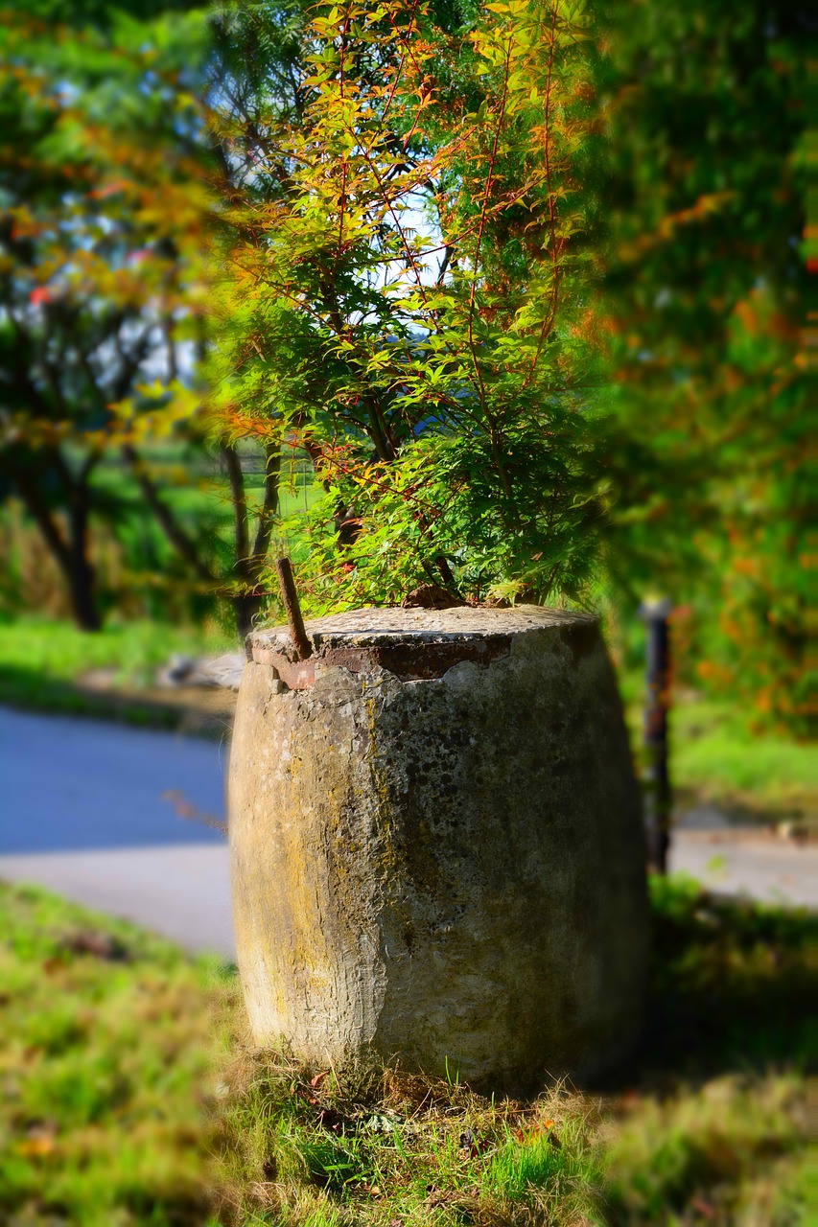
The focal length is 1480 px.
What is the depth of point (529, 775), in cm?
216.5
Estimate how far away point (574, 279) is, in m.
2.22
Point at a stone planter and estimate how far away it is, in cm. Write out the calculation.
Position in the image: (438, 845)
Edges: (384, 610), (494, 1089)
Span in the image = √((494 − 384)² + (1089 − 610)²) = 491 px
Real span ≈ 72.8 cm
Depth = focal length × real span ÷ span in the image = 1480 × 72.8 ÷ 491 = 219.4 cm
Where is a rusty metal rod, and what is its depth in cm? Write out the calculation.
Position in the image: (292, 609)
Edges: (280, 559), (305, 659)
Span in the image = √((305 − 280)² + (659 − 559)²) = 103 px
Real span ≈ 15.5 cm
Depth = focal length × real span ÷ span in the image = 1480 × 15.5 ÷ 103 = 222.7 cm
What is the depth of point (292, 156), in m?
2.32
